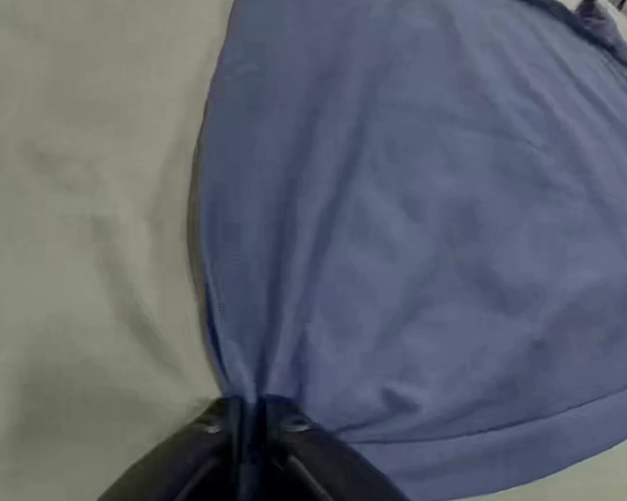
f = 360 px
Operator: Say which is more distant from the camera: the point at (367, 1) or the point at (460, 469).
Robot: point at (367, 1)
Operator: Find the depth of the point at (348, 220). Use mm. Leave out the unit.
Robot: 150
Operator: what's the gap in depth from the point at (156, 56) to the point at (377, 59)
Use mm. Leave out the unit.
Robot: 48
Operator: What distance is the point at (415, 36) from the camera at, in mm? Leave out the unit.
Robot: 214
